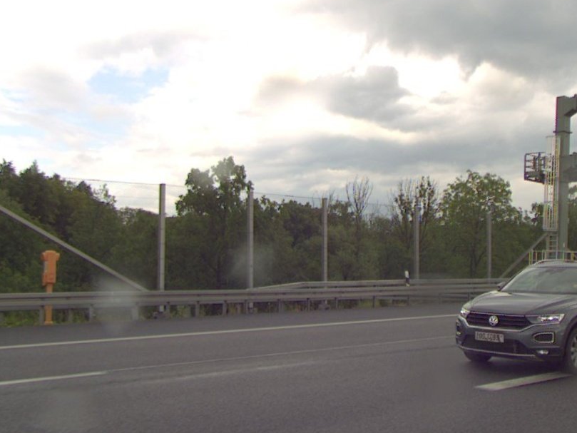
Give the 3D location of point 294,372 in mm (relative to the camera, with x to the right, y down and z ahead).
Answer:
(76, 1991, 9290)

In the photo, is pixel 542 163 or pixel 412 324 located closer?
pixel 412 324

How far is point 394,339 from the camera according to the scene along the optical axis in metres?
13.3

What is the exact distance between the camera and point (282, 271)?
7048 centimetres

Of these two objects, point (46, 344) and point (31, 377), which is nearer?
point (31, 377)

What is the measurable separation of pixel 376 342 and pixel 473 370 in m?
3.27

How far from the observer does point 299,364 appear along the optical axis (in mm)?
10028

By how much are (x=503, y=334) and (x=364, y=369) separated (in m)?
2.11

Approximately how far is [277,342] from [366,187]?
5077cm

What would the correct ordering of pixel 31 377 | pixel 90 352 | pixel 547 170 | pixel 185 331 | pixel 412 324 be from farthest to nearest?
pixel 547 170 > pixel 412 324 > pixel 185 331 > pixel 90 352 > pixel 31 377

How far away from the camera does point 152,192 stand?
79.6 feet

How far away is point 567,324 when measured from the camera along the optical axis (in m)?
9.50

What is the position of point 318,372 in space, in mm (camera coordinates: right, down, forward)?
(392, 1960, 9171)

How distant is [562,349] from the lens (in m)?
9.51

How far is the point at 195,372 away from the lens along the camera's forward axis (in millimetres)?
9255

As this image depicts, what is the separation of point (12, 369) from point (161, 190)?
611 inches

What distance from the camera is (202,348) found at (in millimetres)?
11803

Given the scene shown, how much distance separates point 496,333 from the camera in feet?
32.7

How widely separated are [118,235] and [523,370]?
56.9m

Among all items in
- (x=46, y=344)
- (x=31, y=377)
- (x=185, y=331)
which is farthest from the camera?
(x=185, y=331)

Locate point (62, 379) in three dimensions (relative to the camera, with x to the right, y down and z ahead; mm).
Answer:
(-2790, 1936, 8618)

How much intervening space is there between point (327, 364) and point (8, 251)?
58361 millimetres

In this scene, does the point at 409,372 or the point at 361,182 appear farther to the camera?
the point at 361,182
